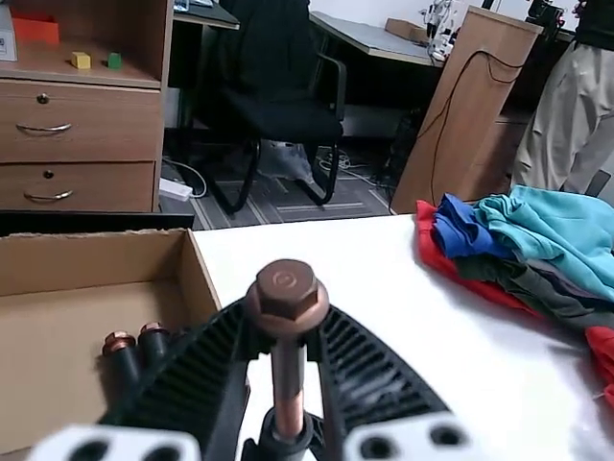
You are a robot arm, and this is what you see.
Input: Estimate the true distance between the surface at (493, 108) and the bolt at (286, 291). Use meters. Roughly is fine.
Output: 1.82 meters
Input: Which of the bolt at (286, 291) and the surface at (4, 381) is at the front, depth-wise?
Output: The bolt at (286, 291)
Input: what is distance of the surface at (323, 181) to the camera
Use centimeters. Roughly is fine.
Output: 225 centimeters
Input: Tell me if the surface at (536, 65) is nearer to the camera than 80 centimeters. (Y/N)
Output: N
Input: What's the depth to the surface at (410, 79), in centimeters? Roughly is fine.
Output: 259 centimeters
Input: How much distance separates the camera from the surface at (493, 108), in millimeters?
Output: 1705 millimeters
